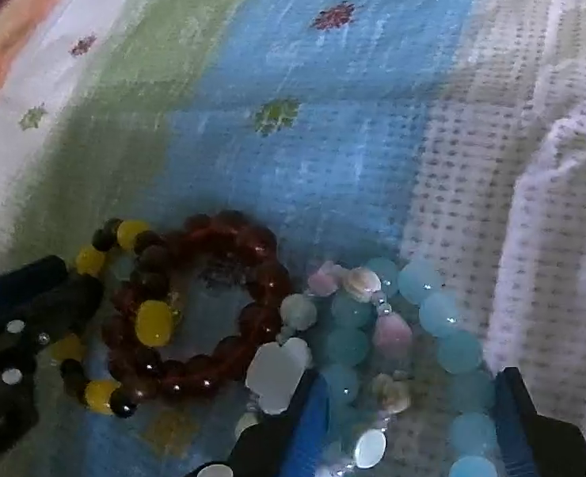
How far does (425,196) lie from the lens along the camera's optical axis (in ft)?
0.451

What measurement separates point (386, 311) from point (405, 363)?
0.047 feet

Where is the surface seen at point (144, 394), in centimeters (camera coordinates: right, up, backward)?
(-4.9, -4.7, -14.5)

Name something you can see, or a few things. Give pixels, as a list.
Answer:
- pale blue bead bracelet [460, 354]

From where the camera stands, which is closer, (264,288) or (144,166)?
(264,288)

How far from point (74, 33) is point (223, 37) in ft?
0.497

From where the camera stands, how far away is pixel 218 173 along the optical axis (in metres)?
0.177

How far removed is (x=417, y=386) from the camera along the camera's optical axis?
0.381 feet

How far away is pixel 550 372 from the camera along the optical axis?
0.337ft

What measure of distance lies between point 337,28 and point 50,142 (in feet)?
0.543

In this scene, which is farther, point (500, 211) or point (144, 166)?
point (144, 166)

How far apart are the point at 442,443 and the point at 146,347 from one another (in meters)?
0.098

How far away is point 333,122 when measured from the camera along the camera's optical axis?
16.4 centimetres

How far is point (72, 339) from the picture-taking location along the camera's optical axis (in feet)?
0.563

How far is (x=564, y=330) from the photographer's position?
105mm

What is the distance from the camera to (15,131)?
0.875 feet

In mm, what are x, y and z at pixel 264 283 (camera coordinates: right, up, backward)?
(-8, -13, -145)

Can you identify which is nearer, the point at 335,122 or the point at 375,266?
the point at 375,266
